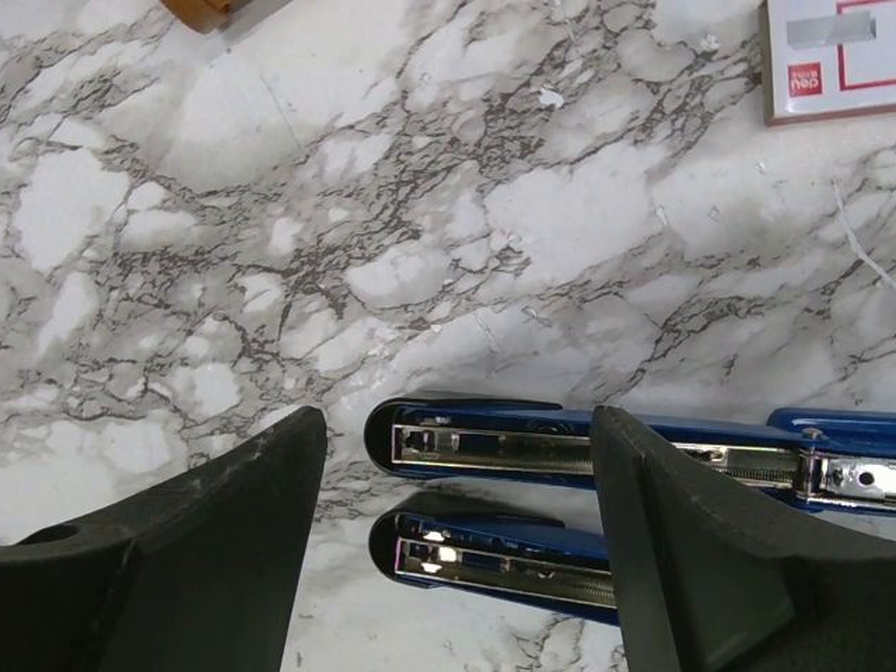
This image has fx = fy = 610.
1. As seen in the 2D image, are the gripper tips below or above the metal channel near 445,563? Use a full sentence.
The gripper tips appear above the metal channel near 445,563 in the 2D image.
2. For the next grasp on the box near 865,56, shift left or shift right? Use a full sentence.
To bring the tool in line with the box near 865,56, nudge it right.
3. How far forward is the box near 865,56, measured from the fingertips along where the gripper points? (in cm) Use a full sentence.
Measured along the approach axis, the fingertips are short of the box near 865,56 by 10.5 centimetres.
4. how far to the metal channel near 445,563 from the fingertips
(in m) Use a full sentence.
The metal channel near 445,563 is located 0.081 metres from the end effector's fingertips.
